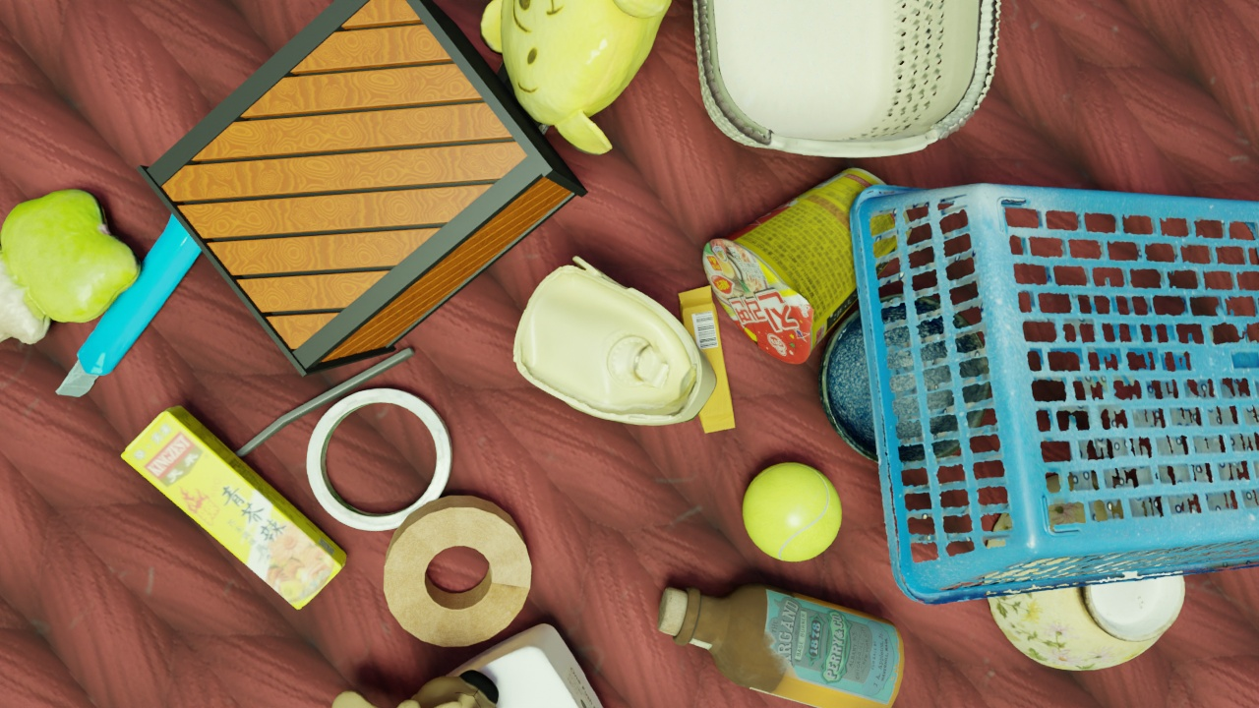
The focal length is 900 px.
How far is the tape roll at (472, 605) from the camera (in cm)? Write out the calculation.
Endpoints: (457, 495), (457, 646)
Real size ≈ 9.9 cm
Size in the image = 646 − 495 = 151 px
Depth = focal length × real size ÷ size in the image = 900 × 9.9 ÷ 151 = 59.0 cm
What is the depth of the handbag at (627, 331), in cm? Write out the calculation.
Endpoints: (527, 302), (705, 403)
Real size ≈ 12.8 cm
Size in the image = √((705 − 527)² + (403 − 302)²) = 205 px
Depth = focal length × real size ÷ size in the image = 900 × 12.8 ÷ 205 = 56.2 cm
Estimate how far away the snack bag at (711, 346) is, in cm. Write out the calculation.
Endpoints: (695, 288), (718, 431)
Real size ≈ 10.0 cm
Size in the image = √((718 − 695)² + (431 − 288)²) = 145 px
Depth = focal length × real size ÷ size in the image = 900 × 10.0 ÷ 145 = 62.1 cm
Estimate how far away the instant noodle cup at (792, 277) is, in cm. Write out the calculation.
Endpoints: (706, 274), (883, 182)
Real size ≈ 13.4 cm
Size in the image = √((883 − 706)² + (274 − 182)²) = 199 px
Depth = focal length × real size ÷ size in the image = 900 × 13.4 ÷ 199 = 60.6 cm
